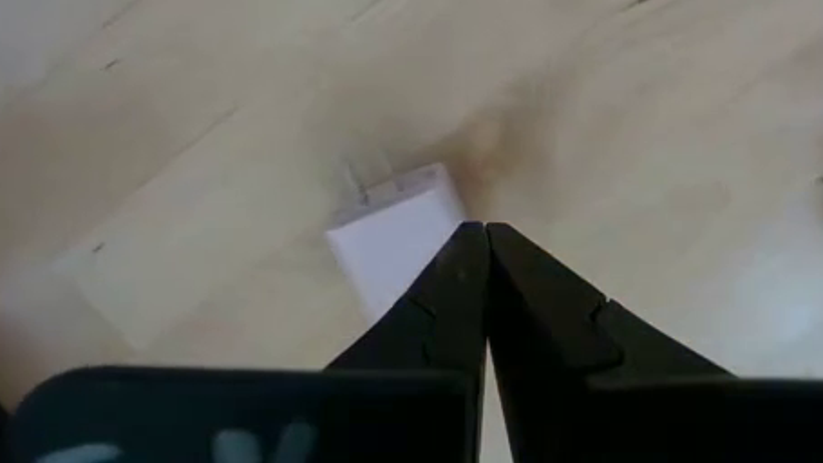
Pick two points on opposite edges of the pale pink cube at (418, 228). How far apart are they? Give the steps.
Real span: about 4.1 cm
Edges: (342, 269), (462, 206)
Span in the image = sqrt((462 - 342)^2 + (269 - 206)^2) = 136 px
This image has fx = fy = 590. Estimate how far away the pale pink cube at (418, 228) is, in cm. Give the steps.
Distance from the camera = focal length * real span / span in the image = 590 * 4.1 / 136 = 17.8 cm
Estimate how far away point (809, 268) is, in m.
0.209
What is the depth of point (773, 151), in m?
0.200
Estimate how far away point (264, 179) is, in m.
0.195
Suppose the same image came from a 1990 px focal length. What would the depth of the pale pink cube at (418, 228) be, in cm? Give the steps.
Distance from the camera = focal length * real span / span in the image = 1990 * 4.1 / 136 = 60.0 cm
